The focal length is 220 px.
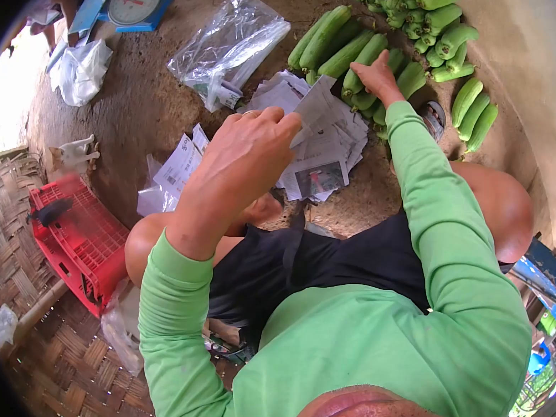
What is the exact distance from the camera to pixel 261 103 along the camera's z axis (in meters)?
0.594

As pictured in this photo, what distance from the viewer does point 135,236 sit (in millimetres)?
276

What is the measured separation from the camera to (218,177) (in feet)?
0.628

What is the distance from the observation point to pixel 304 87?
1.765ft

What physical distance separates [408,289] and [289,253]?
222 millimetres

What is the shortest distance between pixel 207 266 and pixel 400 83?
2.008ft

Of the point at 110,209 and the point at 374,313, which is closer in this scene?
the point at 374,313

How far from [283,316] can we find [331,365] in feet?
0.555

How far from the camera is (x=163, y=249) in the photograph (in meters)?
0.204

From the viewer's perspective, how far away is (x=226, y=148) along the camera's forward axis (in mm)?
201

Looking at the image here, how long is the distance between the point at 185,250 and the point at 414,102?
0.669 m

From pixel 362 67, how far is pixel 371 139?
25.3cm

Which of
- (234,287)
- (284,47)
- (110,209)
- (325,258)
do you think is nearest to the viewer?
(234,287)

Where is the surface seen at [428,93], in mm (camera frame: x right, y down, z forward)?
(460, -368, 496)

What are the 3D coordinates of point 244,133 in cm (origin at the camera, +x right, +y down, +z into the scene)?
(-3.5, -7.4, 21.0)

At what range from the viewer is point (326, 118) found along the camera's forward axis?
56.7cm

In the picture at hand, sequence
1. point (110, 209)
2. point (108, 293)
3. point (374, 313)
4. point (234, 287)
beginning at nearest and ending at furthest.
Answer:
point (374, 313), point (234, 287), point (108, 293), point (110, 209)

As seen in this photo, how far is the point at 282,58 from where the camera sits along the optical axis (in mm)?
541

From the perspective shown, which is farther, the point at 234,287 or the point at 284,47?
the point at 284,47

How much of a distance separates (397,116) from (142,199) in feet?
2.877

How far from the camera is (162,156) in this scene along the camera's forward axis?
0.702 m

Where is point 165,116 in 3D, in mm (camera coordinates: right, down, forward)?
(-397, -318, 644)
